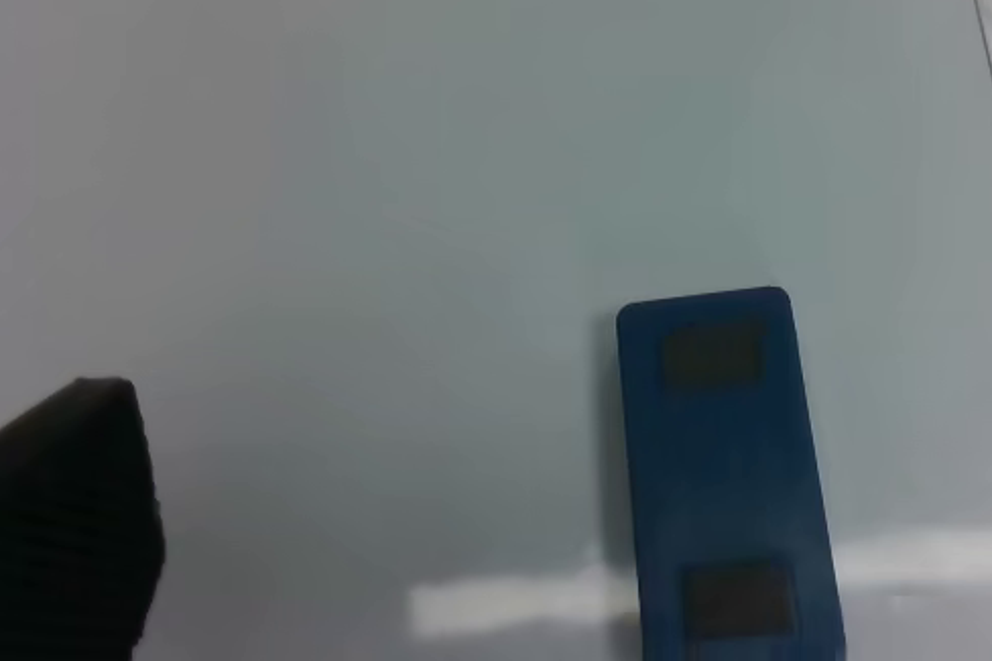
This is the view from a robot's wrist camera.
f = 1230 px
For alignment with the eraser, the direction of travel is right.
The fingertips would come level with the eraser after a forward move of 0.19 m.
